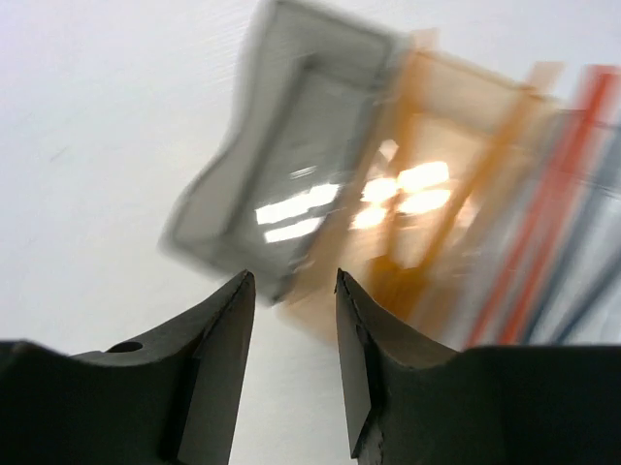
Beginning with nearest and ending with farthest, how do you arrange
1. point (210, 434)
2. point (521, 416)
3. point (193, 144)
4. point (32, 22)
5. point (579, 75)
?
point (521, 416)
point (210, 434)
point (579, 75)
point (193, 144)
point (32, 22)

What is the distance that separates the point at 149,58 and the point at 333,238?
8.03 inches

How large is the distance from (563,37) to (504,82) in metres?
0.043

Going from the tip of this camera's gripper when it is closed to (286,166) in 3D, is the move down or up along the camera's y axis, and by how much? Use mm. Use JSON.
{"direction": "up", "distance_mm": 69}

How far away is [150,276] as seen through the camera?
298mm

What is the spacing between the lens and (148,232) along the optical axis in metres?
0.298

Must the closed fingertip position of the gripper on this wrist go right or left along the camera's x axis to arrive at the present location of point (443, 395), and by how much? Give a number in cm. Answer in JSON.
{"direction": "right", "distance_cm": 2.1}

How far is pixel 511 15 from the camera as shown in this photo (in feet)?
0.793

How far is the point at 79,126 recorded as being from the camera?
0.311 meters

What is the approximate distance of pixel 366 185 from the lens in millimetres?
263

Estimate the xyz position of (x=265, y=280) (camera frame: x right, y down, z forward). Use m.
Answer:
(-0.033, 0.031, 0.278)

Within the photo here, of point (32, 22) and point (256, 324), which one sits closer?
point (256, 324)

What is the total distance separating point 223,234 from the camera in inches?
11.21

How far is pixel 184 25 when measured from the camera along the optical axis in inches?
11.45

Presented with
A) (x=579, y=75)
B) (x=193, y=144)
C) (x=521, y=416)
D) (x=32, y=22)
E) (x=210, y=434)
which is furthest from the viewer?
(x=32, y=22)

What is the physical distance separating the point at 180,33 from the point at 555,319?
0.335m

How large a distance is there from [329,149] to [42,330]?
0.286 m

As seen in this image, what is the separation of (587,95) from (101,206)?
0.356m

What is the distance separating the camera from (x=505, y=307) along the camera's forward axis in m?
0.244

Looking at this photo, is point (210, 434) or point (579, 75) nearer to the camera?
point (210, 434)

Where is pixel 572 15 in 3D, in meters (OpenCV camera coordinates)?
(0.163, -0.139, 0.234)

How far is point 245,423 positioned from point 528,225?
24.3cm

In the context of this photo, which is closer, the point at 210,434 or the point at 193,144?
the point at 210,434

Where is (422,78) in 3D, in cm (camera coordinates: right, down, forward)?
(7.5, -10.7, 25.3)

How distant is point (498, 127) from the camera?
24.4cm

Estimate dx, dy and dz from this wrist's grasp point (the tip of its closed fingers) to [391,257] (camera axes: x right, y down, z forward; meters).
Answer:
(0.061, -0.004, 0.110)

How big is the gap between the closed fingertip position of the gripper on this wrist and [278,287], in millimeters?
129
